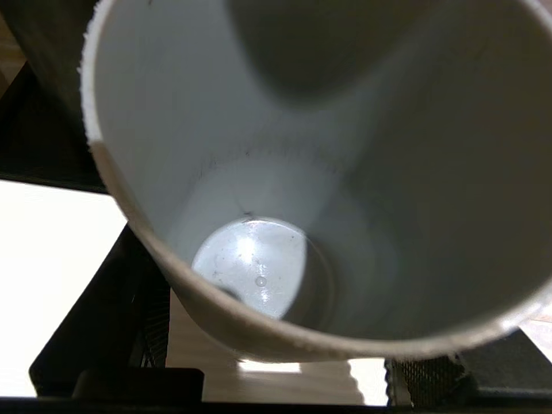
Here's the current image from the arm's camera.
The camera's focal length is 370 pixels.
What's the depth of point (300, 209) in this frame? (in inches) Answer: 5.6
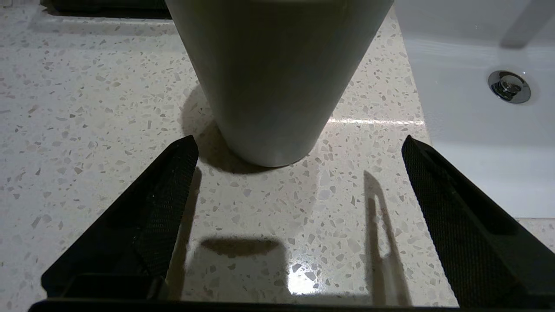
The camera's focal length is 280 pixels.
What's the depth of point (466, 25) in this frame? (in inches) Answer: 14.8
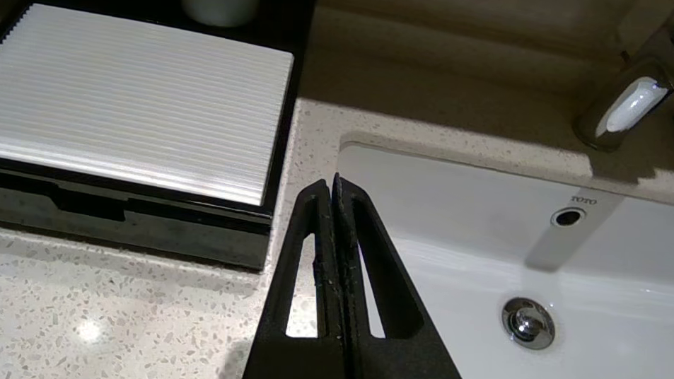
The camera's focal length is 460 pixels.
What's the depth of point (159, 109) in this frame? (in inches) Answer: 11.2
